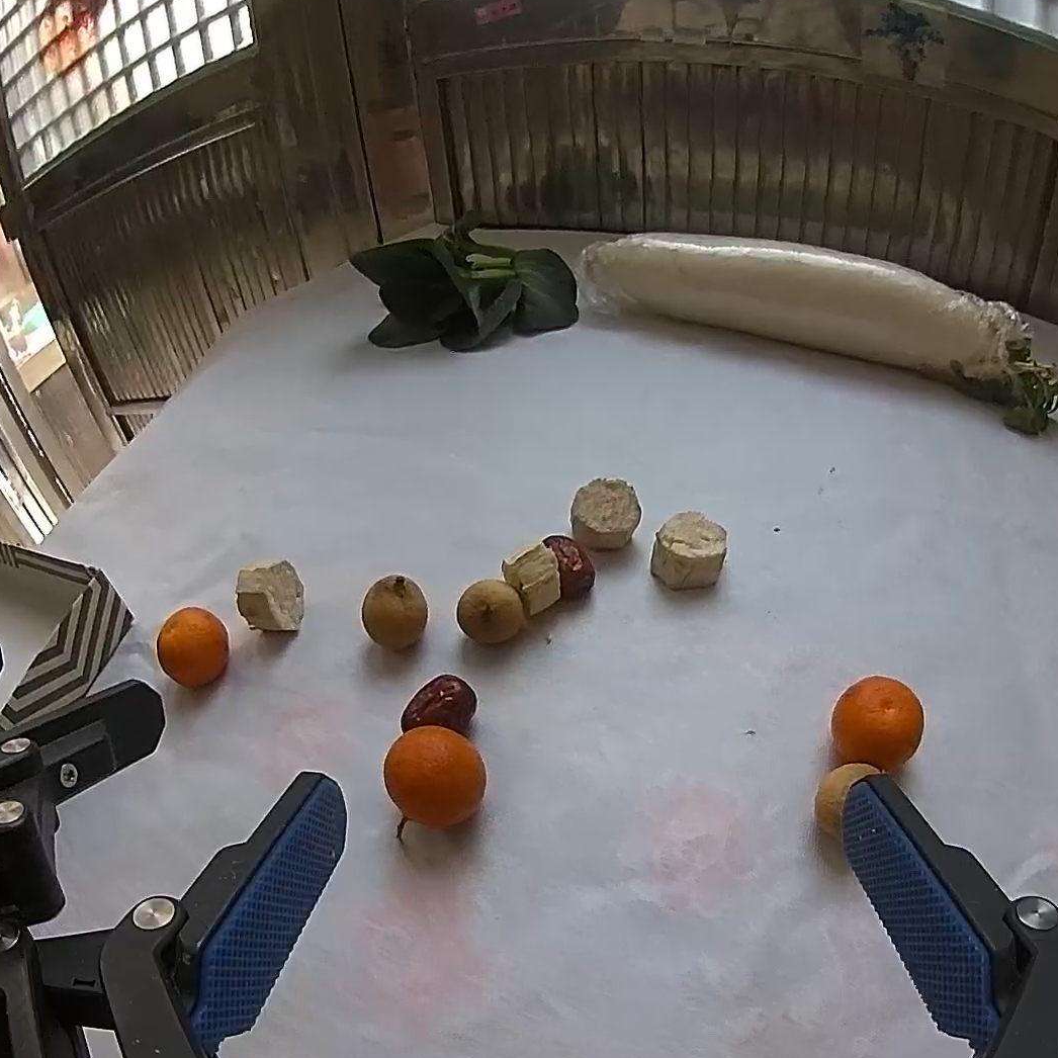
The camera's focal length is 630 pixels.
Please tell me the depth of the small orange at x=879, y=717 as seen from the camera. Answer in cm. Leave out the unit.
17.9
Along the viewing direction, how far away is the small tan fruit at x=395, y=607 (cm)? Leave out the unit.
22.7
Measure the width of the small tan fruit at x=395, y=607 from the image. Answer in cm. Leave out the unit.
2.6
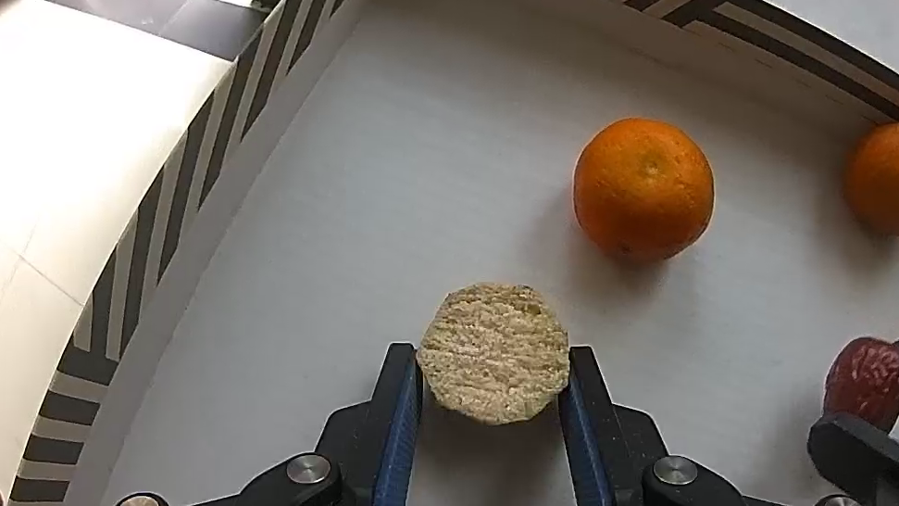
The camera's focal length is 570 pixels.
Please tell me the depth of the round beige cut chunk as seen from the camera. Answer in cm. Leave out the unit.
11.3
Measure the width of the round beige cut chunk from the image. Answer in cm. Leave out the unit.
3.0
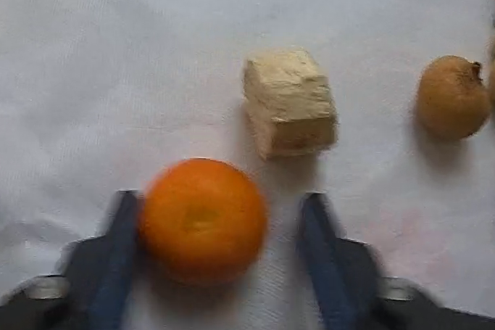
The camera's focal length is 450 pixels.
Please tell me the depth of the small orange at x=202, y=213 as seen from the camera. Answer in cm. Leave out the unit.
10.2
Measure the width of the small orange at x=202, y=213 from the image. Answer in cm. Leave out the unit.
3.1
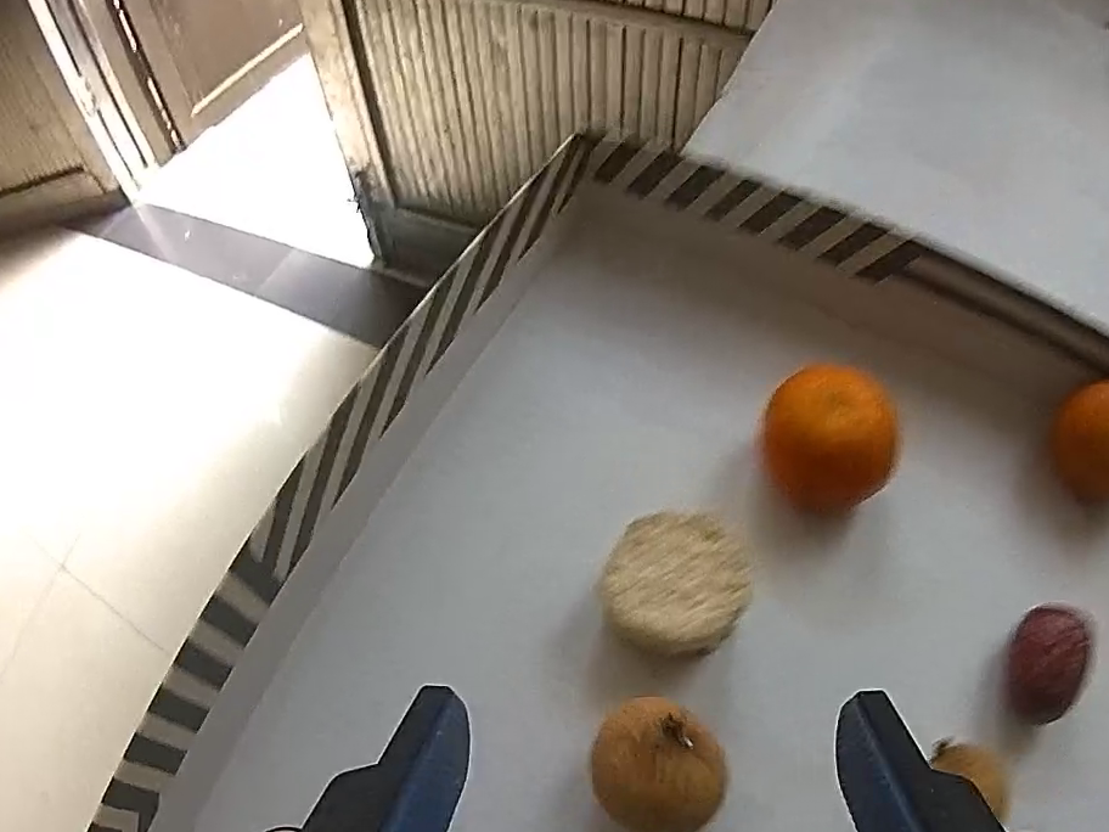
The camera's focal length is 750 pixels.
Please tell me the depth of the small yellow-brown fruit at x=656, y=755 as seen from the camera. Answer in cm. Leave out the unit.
13.5
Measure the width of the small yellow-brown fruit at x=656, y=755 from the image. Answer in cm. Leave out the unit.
2.8
